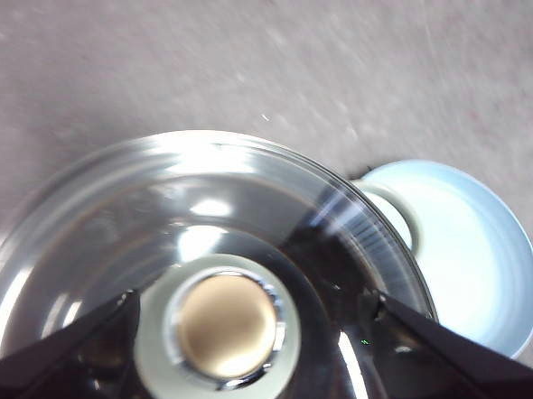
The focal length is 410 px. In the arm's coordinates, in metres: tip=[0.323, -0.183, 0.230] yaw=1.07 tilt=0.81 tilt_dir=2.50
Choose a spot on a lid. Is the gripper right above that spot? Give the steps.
Lid: pixel (160, 211)
Spot straight below the gripper: (240, 318)
Offset right in the image ≈ -0.043 m
Offset up in the image ≈ 0.085 m
Image right, in the arm's axes = (cos(yaw), sin(yaw)) = (cos(1.07), sin(1.07)) = (0.480, 0.877)
Image up, in the arm's axes = (-sin(yaw), cos(yaw)) = (-0.877, 0.480)
Move = offset right × image right + offset up × image up = -0.043 × (0.480, 0.877) + 0.085 × (-0.877, 0.480) = (-0.095, 0.003) m
Target = tip + move = (0.323, -0.183) + (-0.095, 0.003) = (0.228, -0.180) m
Distance to move = √((-0.095)² + 0.003²) = 0.095 m
Lined up (within 0.02 m)? 0.095 ≥ 0.02, so no
